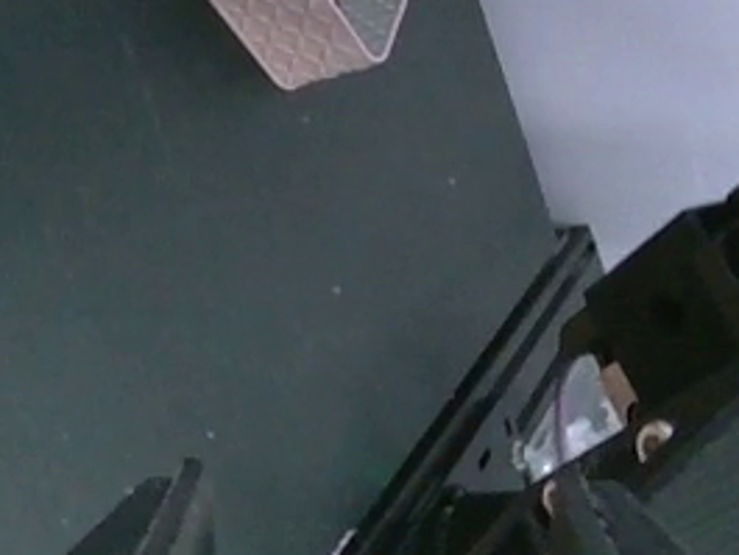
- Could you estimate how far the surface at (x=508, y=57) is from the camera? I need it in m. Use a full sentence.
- The surface at (x=508, y=57) has a depth from the camera of 0.742 m.
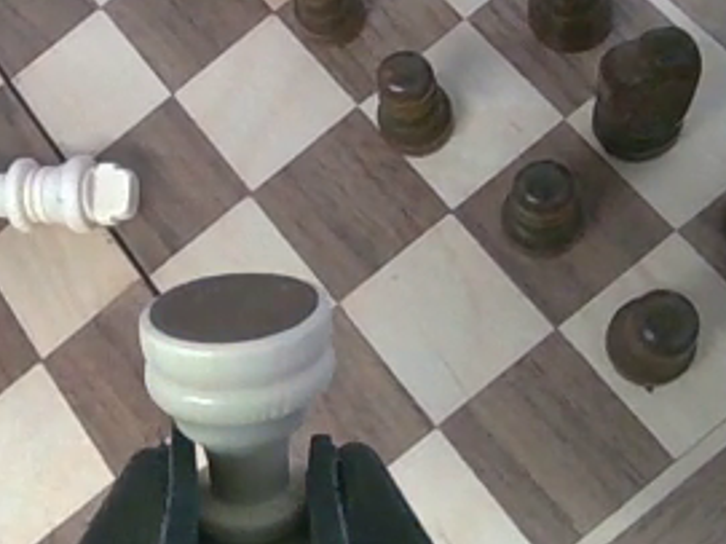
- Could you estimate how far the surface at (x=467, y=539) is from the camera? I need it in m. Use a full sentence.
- The surface at (x=467, y=539) has a depth from the camera of 0.204 m.
